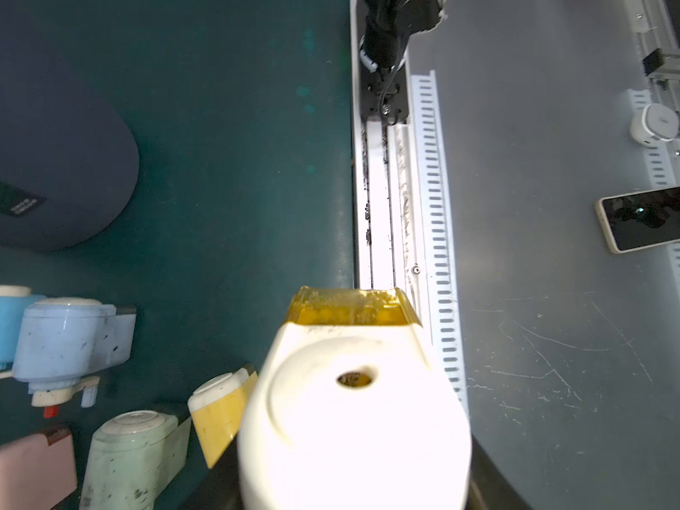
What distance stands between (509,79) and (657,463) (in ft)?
1.719

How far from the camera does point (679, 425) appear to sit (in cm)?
35.7

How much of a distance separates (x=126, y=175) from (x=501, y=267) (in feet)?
1.591

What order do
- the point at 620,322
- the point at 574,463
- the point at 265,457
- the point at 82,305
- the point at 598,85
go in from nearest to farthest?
the point at 265,457 → the point at 82,305 → the point at 574,463 → the point at 620,322 → the point at 598,85

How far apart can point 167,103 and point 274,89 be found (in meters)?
0.142

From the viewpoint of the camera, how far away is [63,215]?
295 mm

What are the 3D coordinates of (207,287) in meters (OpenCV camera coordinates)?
(-0.158, 0.035, 0.351)

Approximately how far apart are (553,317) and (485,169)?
8.22 inches

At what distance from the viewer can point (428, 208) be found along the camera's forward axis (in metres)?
0.385

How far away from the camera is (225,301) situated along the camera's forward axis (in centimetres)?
34.9

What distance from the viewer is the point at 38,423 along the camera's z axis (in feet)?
1.039

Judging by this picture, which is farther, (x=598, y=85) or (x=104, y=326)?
(x=598, y=85)

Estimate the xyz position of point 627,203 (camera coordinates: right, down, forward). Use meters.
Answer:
(0.416, -0.070, 0.395)

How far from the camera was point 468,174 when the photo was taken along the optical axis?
39.8 centimetres

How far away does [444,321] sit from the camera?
36.0 centimetres

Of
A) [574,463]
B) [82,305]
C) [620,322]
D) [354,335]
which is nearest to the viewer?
[354,335]

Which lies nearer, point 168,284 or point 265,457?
point 265,457

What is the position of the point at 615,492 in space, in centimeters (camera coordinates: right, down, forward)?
(33.1, 26.6, 33.8)

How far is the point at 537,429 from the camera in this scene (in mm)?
345

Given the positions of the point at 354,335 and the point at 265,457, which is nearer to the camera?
the point at 265,457

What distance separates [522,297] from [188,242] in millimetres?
434

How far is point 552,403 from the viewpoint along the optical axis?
351 millimetres

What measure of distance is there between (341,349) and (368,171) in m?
0.349
